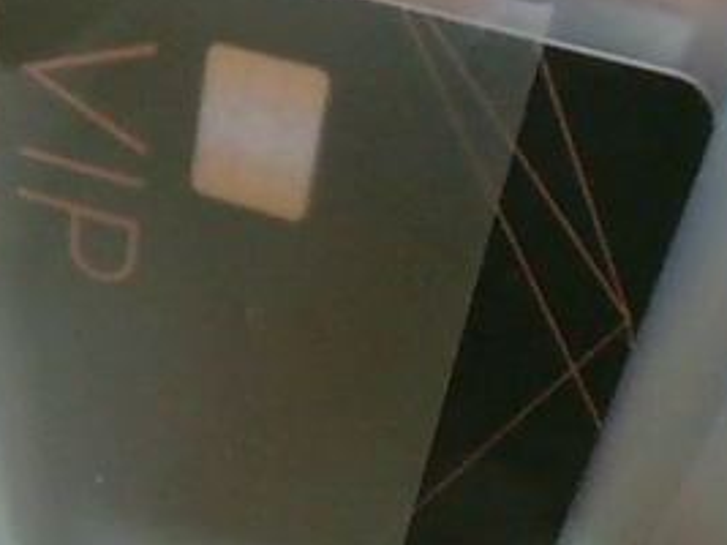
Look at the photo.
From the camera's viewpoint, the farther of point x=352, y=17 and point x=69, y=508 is point x=69, y=508.
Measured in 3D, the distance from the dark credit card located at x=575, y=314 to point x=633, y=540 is 0.8 inches.
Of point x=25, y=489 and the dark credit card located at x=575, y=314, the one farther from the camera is point x=25, y=489.
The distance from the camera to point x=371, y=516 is 3.6 inches.
